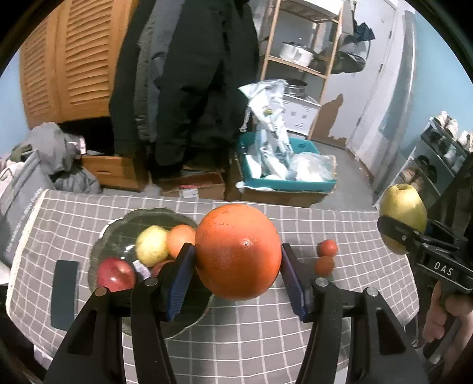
(1) Suppose someone mistakenly exchanged the positions of the large orange near (237, 242) and the yellow fruit near (150, 245). Would the yellow fruit near (150, 245) end up on the right or left of the large orange near (237, 242) from this camera's view?
Solution: right
(2) To make space for a caption beside the large orange near (237, 242), away from the yellow fruit near (150, 245), should the image be padded on the left or right edge?
Solution: right
(3) Leaving out the nearer of the yellow fruit near (150, 245) and the large orange near (237, 242) to the camera, is the yellow fruit near (150, 245) the one left?
Solution: yes
(4) If a ripple spread out evenly in all directions from the camera, which object would it pass second, the large orange near (237, 242) or the yellow fruit near (150, 245)?
Solution: the yellow fruit
